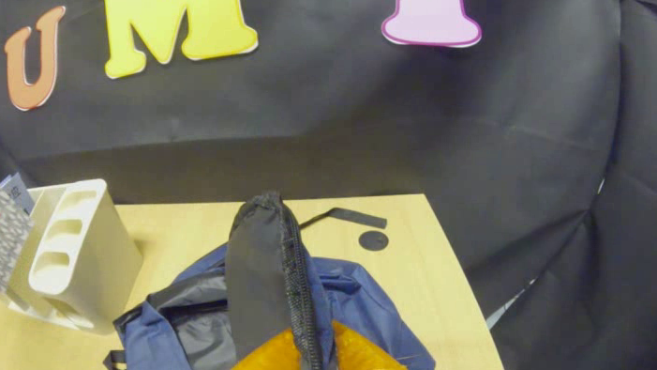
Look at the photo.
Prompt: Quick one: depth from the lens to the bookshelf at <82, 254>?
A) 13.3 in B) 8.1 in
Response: A

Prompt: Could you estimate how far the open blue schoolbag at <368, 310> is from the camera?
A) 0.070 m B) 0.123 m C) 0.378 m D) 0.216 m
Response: C

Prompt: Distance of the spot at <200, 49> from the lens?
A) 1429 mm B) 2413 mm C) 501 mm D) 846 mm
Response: C

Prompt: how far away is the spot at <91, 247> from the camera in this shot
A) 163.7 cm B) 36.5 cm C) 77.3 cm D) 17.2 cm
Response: B

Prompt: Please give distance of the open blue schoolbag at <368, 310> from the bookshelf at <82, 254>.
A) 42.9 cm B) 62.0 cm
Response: A

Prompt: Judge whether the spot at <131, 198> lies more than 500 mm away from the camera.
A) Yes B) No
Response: A

